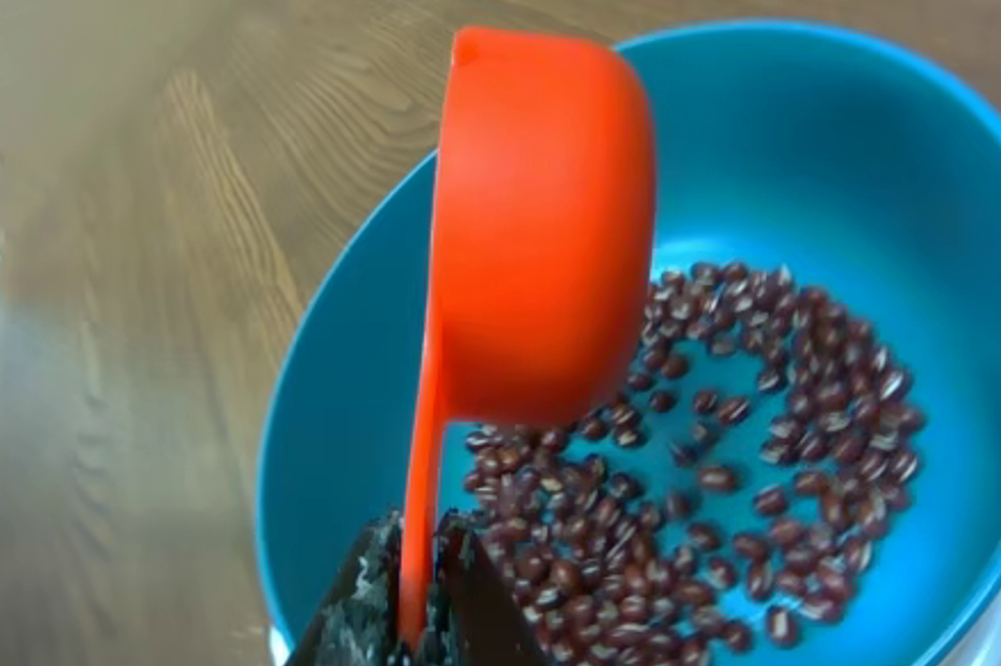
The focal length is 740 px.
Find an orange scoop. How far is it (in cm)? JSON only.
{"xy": [546, 149], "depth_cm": 9.4}
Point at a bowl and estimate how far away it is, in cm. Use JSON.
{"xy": [849, 172], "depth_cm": 17.0}
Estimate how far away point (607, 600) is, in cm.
17.4
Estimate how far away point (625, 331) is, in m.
0.101
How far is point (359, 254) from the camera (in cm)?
21.5
